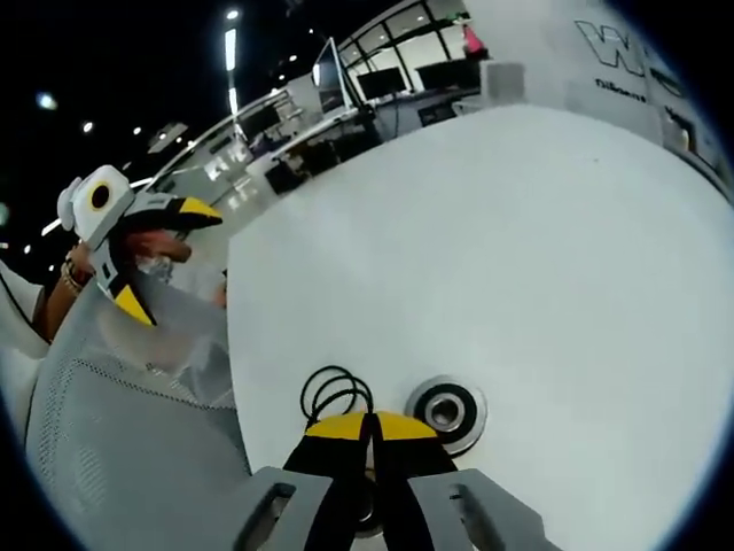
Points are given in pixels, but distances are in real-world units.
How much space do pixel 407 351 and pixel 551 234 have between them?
0.552 feet

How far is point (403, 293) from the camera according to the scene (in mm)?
190

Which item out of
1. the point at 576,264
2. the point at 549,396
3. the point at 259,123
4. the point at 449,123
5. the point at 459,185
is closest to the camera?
the point at 549,396

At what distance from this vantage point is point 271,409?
15.8cm

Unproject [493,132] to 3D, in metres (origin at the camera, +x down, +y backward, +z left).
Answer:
(-0.354, -0.404, -0.275)

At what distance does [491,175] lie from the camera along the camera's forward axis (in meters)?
0.273

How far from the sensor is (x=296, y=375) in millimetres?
172

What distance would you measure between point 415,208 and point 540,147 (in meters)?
0.306

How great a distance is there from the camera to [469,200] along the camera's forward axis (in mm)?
247

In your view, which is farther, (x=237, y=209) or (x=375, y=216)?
(x=237, y=209)

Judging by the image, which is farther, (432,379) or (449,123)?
(449,123)

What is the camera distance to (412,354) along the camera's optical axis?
0.501 feet

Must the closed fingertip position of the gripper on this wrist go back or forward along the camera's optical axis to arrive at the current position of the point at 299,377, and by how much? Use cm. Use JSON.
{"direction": "forward", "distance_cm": 4.4}

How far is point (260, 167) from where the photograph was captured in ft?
10.281

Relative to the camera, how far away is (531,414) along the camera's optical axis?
9.8 cm

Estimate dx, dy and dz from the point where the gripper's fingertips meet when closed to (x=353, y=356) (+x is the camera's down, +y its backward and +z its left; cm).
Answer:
(-1.6, -4.1, 1.6)

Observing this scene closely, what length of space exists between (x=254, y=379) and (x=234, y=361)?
1.66 inches

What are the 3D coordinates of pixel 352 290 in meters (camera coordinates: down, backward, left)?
(0.000, -0.213, 0.016)

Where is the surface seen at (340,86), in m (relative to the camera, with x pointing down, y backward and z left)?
(-0.535, -0.463, 0.079)

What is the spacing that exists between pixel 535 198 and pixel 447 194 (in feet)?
0.355

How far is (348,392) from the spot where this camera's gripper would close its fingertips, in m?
0.026

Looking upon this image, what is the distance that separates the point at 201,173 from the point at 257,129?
5.301 ft

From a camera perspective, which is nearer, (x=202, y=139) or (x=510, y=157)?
(x=510, y=157)

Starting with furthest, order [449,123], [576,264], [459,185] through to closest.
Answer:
[449,123] > [459,185] > [576,264]

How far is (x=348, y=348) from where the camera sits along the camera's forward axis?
0.569 feet

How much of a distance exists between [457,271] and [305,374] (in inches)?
5.61

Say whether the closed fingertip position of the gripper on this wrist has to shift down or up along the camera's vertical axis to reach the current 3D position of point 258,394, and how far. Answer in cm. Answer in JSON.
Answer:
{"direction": "down", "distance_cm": 2.2}
